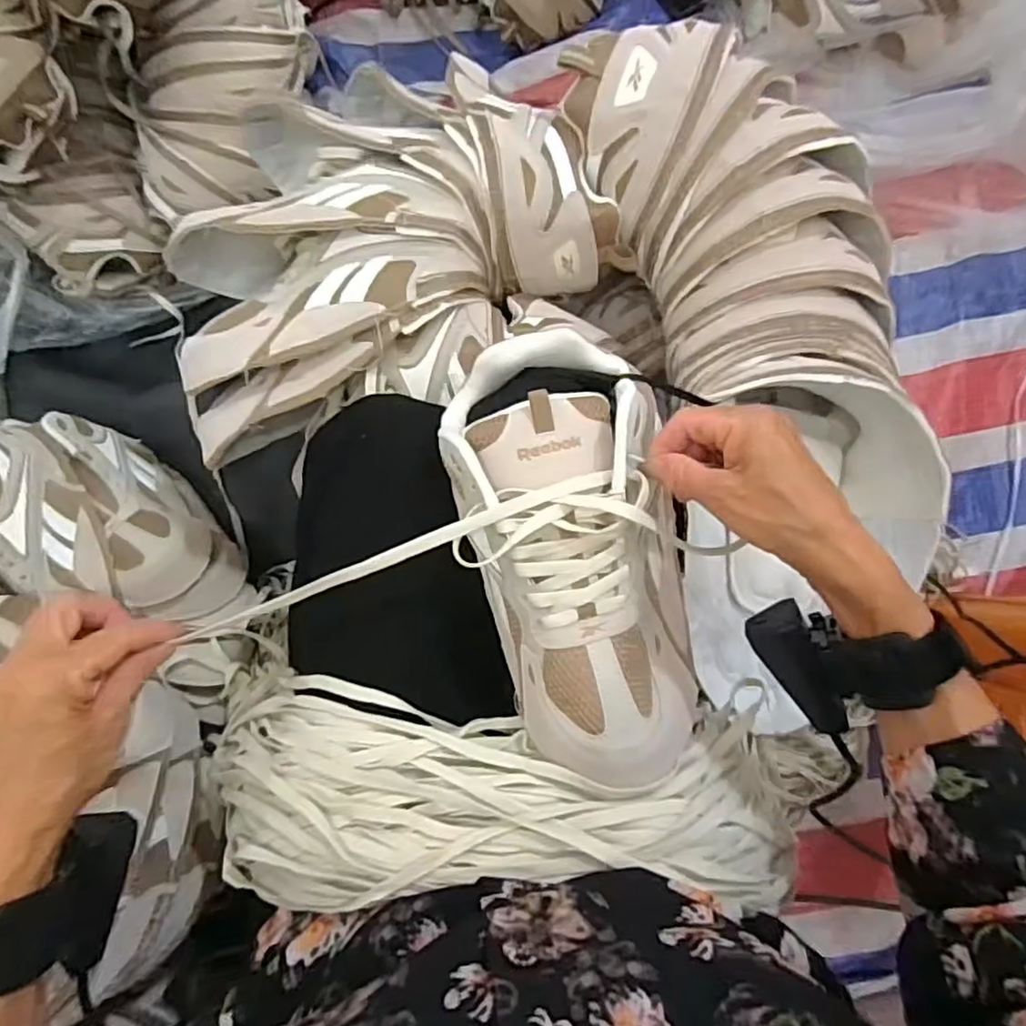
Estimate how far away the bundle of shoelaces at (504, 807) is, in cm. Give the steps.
Opposite edges: (218, 793), (779, 793)
Actual size ≈ 33.1 cm
Size in pixels = 779 − 218 = 561 px
Focal length ≈ 660 px
Depth = focal length × actual size / size in pixels = 660 × 33.1 / 561 = 38.9 cm
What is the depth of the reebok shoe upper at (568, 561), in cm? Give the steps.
Opposite edges: (530, 333), (620, 786)
Actual size ≈ 27.8 cm
Size in pixels = √((620 − 530)² + (786 − 333)²) = 462 px
Depth = focal length × actual size / size in pixels = 660 × 27.8 / 462 = 39.7 cm
